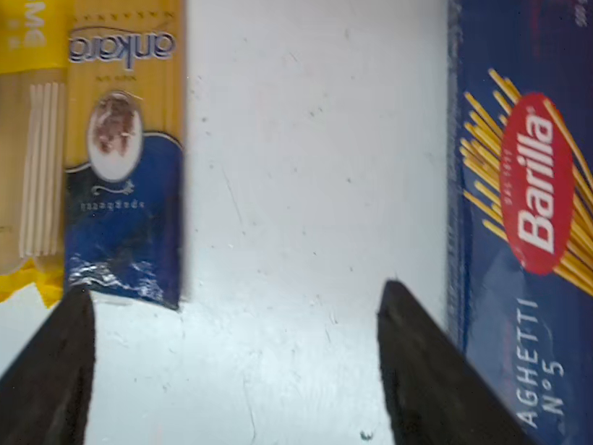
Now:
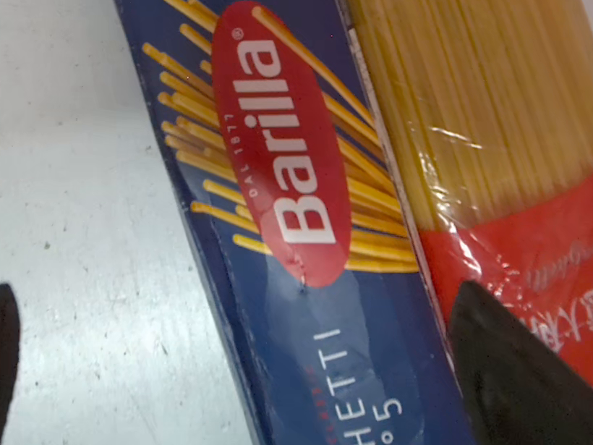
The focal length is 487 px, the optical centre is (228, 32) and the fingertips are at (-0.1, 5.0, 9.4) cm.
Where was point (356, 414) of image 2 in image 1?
[530, 360]
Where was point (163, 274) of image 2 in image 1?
[413, 229]
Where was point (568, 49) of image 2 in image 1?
out of view
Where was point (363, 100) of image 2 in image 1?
out of view
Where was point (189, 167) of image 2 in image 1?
[469, 170]
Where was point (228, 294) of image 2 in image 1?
[468, 249]
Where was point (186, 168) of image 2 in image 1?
[467, 169]
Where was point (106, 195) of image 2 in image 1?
[393, 167]
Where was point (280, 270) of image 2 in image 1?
[509, 251]
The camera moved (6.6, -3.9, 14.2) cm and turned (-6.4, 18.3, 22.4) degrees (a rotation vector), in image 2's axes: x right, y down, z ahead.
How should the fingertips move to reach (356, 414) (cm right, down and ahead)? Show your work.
In image 1: (530, 360)
Lens distortion: small
With the camera's turn undone = (530, 360) rotated by (6.4, -18.3, -22.4) degrees = (408, 163)
Parallax in y = 163 − 414 = -251 px
Pixels from centre = 163 − 32 = 131 px
Depth = (focal length × move down − pixels from centre × move ahead) ÷ parallax = (487 × (-3.9) − 131 × 14.2) ÷ (-251) = (-1899.3 − 1860.2) ÷ (-251) = -3759.5 ÷ (-251) = 15.0 cm
Right of the camera ≈ 4.0 cm
Down from the camera ≈ 11.1 cm
From the fingertips = (right, down, depth) − fingertips = (4.0, 11.1, 15.0) − (-0.1, 5.0, 9.4) = (4.1, 6.1, 5.6) cm
Would closing now pinch that exact spot? no
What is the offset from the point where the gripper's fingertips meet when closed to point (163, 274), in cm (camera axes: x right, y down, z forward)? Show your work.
In image 1: (413, 229)
Lens distortion: small
With the camera's turn undone = (413, 229) rotated by (6.4, -18.3, -22.4) degrees = (293, 109)
Parallax in y = 109 − 274 = -165 px
Pixels from centre = 109 − 32 = 77 px
Depth = (focal length × move down − pixels from centre × move ahead) ÷ parallax = (487 × (-3.9) − 77 × 14.2) ÷ (-165) = (-1899.3 − 1093.4) ÷ (-165) = -2992.7 ÷ (-165) = 18.1 cm
Right of the camera ≈ -2.4 cm
Down from the camera ≈ 8.4 cm
From the fingertips = (right, down, depth) − fingertips = (-2.4, 8.4, 18.1) − (-0.1, 5.0, 9.4) = (-2.3, 3.4, 8.7) cm
Would closing now pinch that exact spot? no
